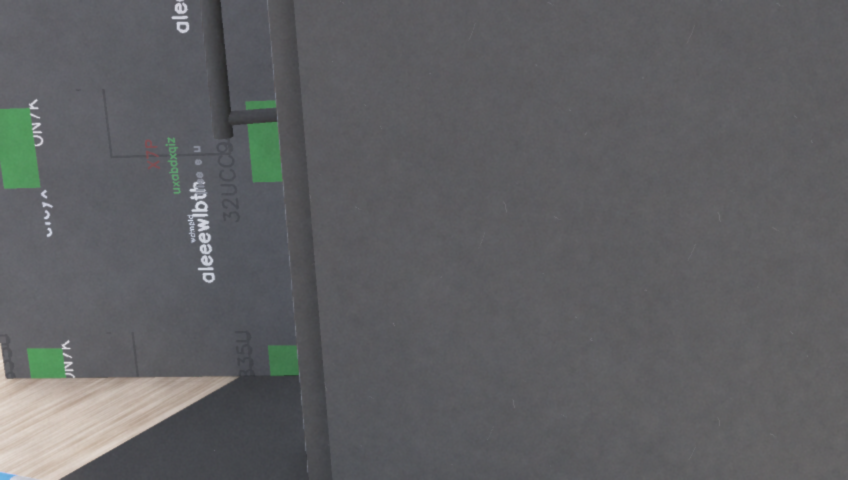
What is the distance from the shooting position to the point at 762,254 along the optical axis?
0.667 metres

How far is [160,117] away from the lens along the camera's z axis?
1.002m

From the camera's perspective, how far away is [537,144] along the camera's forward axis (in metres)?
0.686

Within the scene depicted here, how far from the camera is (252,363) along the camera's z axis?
104.9cm

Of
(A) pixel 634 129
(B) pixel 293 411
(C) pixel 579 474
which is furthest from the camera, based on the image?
(B) pixel 293 411

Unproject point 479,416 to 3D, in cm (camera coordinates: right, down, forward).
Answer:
(2.6, 8.2, 73.7)

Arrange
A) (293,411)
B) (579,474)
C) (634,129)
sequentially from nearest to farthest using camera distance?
(634,129), (579,474), (293,411)

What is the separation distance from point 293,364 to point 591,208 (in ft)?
1.328

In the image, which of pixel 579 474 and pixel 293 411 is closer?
pixel 579 474

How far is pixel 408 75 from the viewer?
696 mm

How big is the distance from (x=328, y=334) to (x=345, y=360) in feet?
0.049

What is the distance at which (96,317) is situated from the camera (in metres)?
1.050

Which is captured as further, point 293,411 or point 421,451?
point 293,411

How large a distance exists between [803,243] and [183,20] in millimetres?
466

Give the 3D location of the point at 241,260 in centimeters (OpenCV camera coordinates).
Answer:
(-11.9, 1.3, 102.7)

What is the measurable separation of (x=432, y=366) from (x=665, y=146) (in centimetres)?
15.6

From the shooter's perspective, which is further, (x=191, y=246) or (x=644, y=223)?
(x=191, y=246)

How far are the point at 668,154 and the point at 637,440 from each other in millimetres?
135

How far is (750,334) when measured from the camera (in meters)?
0.680

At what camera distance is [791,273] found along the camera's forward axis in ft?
2.182

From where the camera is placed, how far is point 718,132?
65.7 cm

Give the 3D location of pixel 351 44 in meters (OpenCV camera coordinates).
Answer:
(-0.032, -0.087, 0.701)
